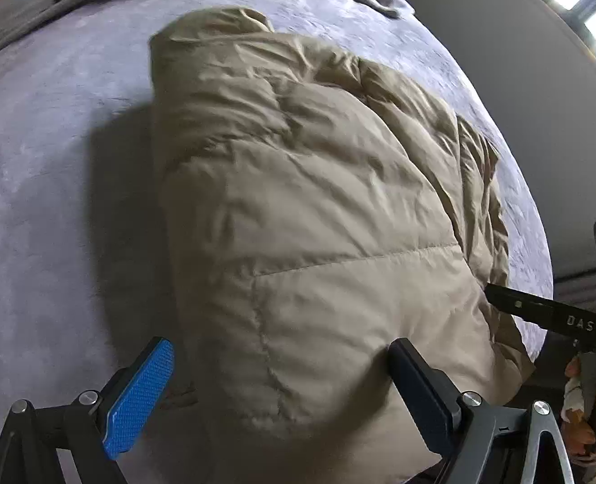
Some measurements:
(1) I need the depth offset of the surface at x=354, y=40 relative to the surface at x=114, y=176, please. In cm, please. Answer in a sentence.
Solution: The surface at x=354, y=40 is 13.5 centimeters farther back.
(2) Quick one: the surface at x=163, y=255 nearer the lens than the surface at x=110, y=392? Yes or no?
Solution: no
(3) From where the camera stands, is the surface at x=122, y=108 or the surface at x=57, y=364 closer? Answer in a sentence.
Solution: The nearer one is the surface at x=57, y=364.
